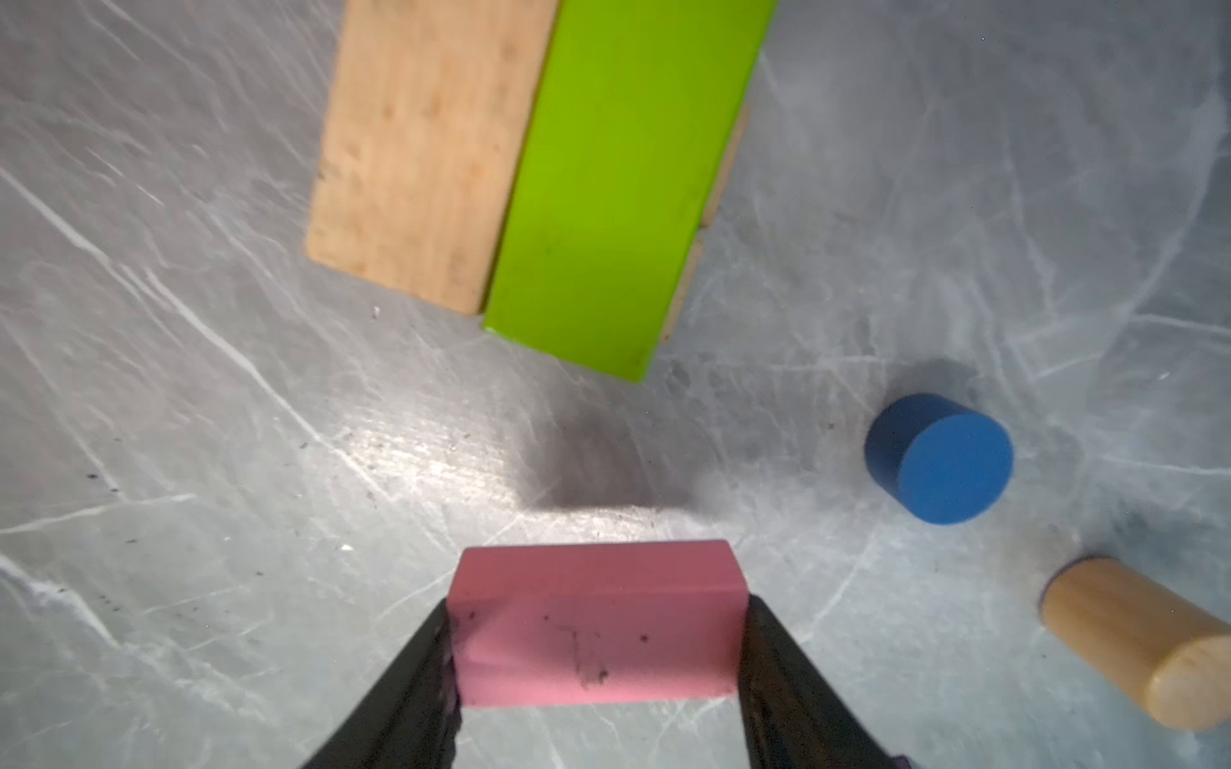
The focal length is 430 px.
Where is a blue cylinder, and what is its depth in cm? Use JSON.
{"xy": [938, 452], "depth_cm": 11.0}
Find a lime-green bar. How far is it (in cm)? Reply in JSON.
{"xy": [647, 68], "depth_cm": 6.4}
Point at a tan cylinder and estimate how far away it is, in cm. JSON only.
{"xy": [1100, 618], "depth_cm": 12.4}
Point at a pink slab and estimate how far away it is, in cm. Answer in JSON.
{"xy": [579, 623], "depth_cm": 8.7}
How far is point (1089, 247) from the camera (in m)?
0.113
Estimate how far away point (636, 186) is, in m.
0.067
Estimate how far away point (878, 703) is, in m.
0.149
